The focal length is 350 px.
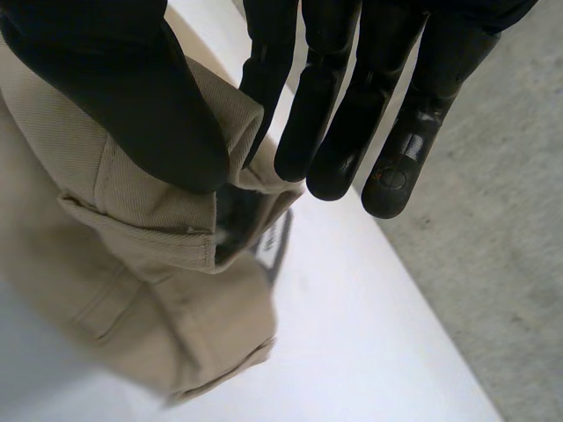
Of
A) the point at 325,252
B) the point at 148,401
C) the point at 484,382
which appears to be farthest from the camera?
the point at 484,382

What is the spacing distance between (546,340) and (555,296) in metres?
0.071

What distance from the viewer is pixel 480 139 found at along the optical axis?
1.803 feet

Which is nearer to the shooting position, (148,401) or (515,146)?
(148,401)

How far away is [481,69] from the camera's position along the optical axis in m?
0.541

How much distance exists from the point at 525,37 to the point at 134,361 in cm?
64.6

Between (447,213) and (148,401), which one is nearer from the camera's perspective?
(148,401)

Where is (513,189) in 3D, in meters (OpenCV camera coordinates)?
(0.364, -0.029, 0.532)

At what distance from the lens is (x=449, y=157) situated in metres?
0.574

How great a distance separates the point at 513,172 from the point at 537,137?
0.059m

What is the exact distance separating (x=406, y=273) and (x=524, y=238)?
7.37 inches

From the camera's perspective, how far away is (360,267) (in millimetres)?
479

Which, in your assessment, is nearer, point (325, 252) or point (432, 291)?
point (325, 252)

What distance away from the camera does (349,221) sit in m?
0.542

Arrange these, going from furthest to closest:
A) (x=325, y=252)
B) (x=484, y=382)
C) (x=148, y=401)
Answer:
(x=484, y=382) → (x=325, y=252) → (x=148, y=401)

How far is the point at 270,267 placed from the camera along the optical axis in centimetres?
32.0

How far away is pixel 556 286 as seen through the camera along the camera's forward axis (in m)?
0.515

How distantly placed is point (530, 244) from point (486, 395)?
26.3 centimetres

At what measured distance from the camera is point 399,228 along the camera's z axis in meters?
0.624

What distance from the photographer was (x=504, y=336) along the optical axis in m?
0.555

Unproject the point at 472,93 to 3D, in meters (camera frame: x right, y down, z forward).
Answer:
(0.311, -0.183, 0.550)

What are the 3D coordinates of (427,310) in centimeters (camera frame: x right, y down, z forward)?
(25.7, 17.6, 59.2)

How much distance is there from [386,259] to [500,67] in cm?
34.7
